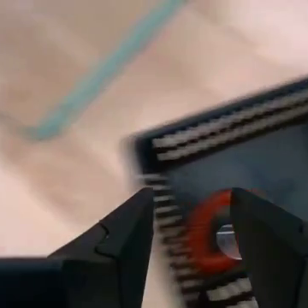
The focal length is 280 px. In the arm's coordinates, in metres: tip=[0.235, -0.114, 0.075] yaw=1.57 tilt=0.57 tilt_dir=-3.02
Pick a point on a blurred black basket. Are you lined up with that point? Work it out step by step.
Blurred black basket: at (307, 163)
Going straight down, the gripper lands at: (194, 205)
Offset right in the picture ≈ 0.081 m
Offset up in the picture ≈ 0.029 m
Picture right, in the arm's axes = (cos(yaw), sin(yaw)) = (cos(1.57), sin(1.57)) = (0.001, 1.000)
Picture up, in the arm's axes = (-sin(yaw), cos(yaw)) = (-1.000, 0.001)
Move = offset right × picture right + offset up × picture up = 0.081 × (0.001, 1.000) + 0.029 × (-1.000, 0.001) = (-0.029, 0.081) m
Goal = tip + move = (0.235, -0.114) + (-0.029, 0.081) = (0.206, -0.033) m
Length of the move = √((-0.029)² + 0.081²) = 0.086 m
Lined up (within 0.02 m)? 0.086 ≥ 0.02, so no
